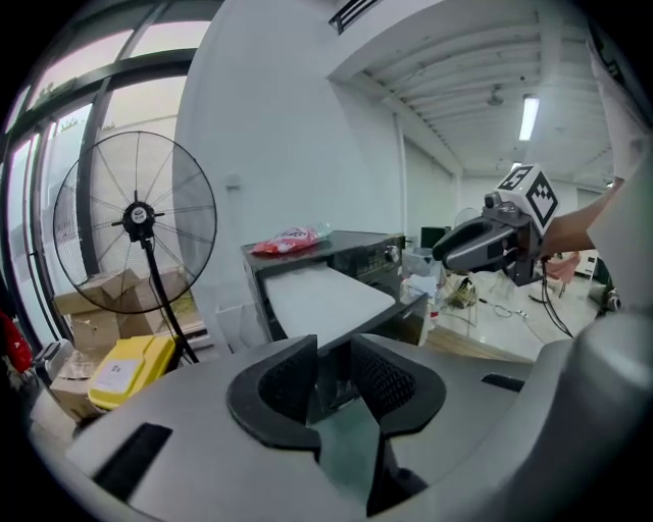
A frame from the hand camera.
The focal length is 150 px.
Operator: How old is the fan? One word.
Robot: Unknown
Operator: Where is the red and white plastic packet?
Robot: It is on top of the dark, oven-like appliance near the wall.
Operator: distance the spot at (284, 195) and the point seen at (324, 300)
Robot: 38.2 inches
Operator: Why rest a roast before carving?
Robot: Resting lets the juices settle back into the meat, so less is lost when it is cut.
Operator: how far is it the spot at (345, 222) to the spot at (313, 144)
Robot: 28.4 inches
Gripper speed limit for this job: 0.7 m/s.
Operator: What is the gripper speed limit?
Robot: 0.7 m/s
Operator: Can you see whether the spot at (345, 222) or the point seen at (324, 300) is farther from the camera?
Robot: the spot at (345, 222)
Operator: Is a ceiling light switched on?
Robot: Yes, one is lit.
